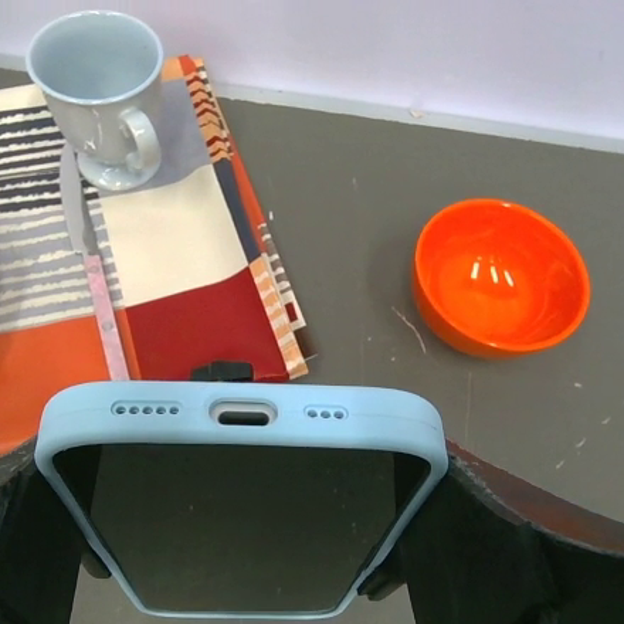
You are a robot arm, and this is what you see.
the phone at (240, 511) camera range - 117 mm
